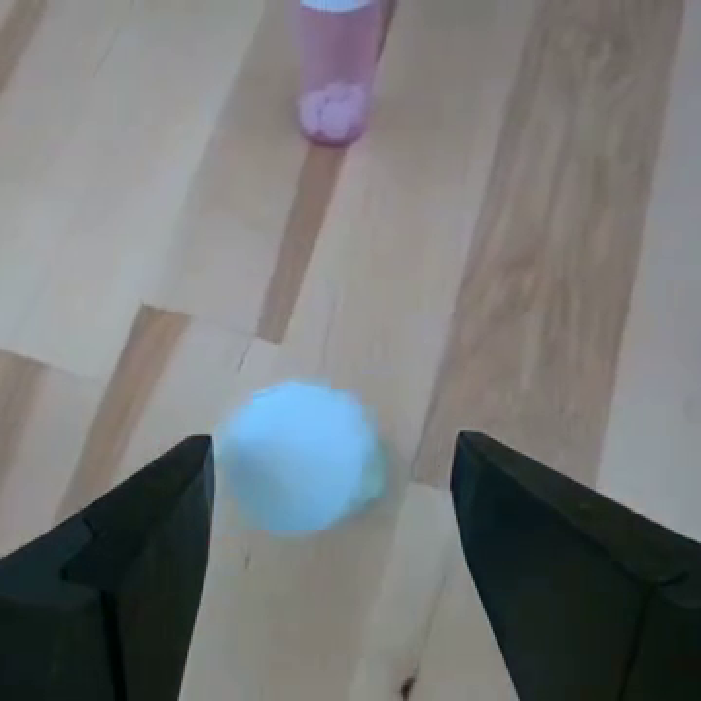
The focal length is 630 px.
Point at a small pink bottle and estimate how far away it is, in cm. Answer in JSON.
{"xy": [349, 41], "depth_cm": 15.9}
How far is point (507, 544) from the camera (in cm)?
8.5
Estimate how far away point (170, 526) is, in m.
0.08
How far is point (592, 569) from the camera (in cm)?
6.6
